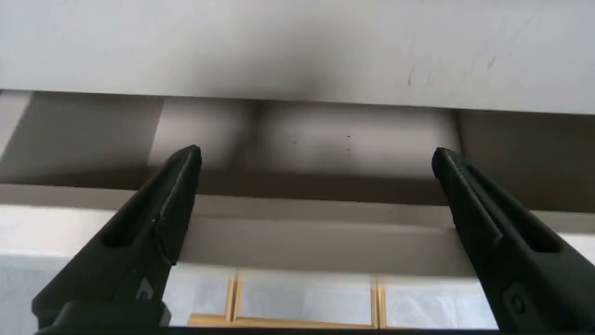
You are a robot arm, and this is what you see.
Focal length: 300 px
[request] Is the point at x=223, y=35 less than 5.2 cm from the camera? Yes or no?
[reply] no
